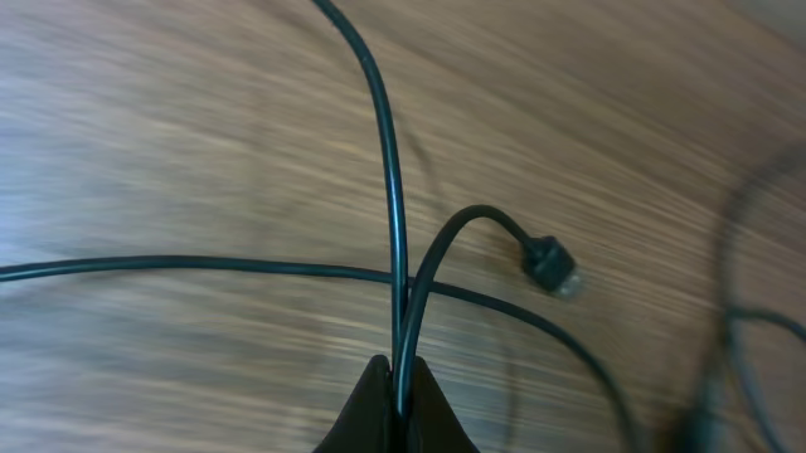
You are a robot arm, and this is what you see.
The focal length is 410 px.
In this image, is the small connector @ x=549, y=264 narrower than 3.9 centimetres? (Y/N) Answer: Y
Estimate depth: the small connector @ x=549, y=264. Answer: 155 millimetres
